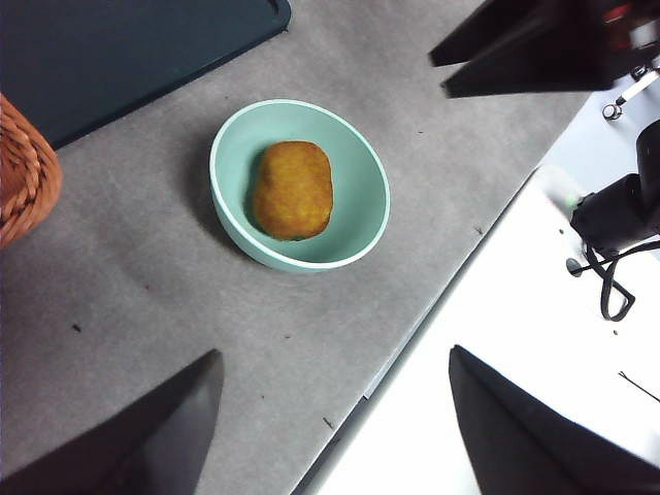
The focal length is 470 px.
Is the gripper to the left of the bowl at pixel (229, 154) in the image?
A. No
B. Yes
A

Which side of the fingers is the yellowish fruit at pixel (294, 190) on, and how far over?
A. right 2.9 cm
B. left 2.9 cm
B

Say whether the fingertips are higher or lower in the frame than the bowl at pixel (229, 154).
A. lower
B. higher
A

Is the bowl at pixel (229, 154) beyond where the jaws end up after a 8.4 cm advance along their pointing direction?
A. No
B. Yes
B

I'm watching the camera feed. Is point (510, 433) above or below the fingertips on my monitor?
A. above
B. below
B

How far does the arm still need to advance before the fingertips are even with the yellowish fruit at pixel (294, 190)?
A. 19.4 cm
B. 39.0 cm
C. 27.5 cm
A

